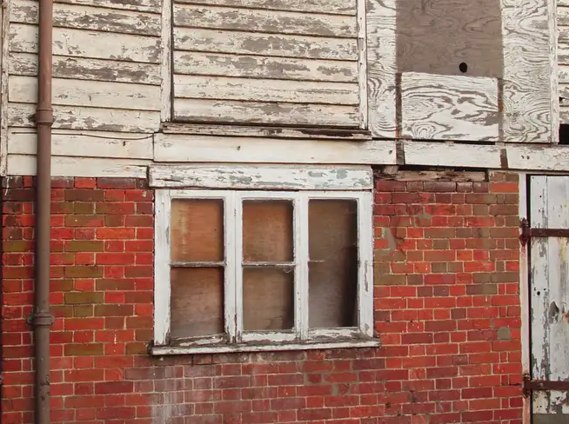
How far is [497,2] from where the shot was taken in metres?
8.32

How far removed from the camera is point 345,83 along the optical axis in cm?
781

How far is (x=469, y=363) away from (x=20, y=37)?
4152mm

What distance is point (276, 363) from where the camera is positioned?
756 centimetres

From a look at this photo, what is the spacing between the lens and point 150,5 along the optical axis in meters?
7.28

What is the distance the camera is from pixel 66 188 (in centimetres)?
700

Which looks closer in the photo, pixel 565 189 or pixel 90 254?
pixel 90 254

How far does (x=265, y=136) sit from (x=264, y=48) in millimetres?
662

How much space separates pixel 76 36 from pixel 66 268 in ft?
5.24

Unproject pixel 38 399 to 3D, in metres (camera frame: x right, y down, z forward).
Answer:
(-1.62, 1.23, 6.82)

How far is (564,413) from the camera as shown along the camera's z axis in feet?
27.4

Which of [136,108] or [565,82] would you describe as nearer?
[136,108]

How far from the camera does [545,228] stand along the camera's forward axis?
27.4 ft

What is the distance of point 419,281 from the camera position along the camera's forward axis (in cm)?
798

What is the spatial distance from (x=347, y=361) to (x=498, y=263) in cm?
148

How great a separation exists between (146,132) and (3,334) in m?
1.69

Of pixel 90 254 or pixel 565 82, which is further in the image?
pixel 565 82

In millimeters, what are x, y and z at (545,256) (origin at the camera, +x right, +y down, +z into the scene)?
(2053, 344, 8357)

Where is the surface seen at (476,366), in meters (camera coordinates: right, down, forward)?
(1.46, 1.18, 8.16)

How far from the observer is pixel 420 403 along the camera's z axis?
798 cm

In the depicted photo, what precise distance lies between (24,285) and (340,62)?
285 cm
